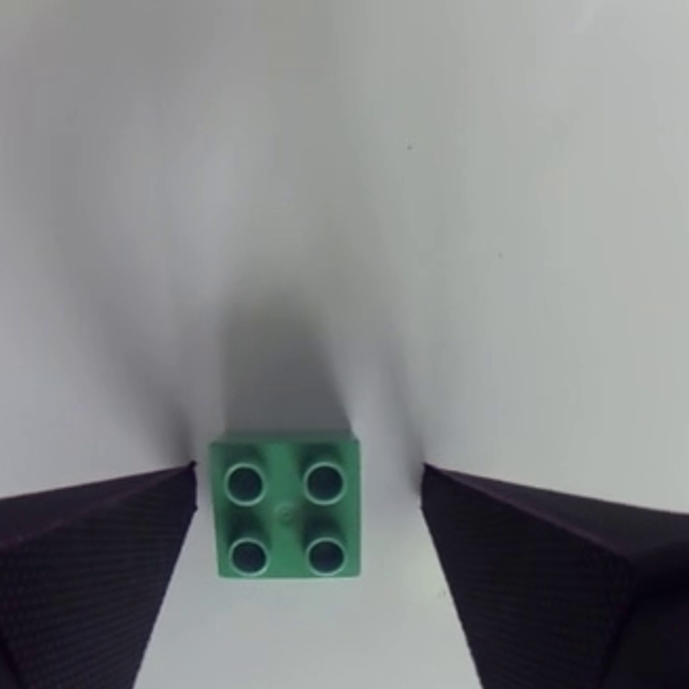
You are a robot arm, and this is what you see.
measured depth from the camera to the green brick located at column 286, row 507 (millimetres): 99
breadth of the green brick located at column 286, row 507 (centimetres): 3
